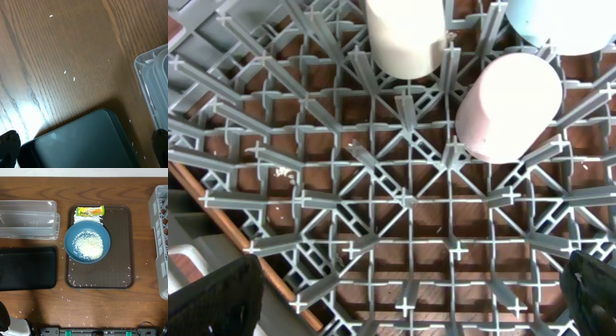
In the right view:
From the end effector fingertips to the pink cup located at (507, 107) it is 15.1 cm.
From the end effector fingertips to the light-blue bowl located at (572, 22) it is 25.0 cm.
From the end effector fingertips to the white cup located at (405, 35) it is 20.0 cm.
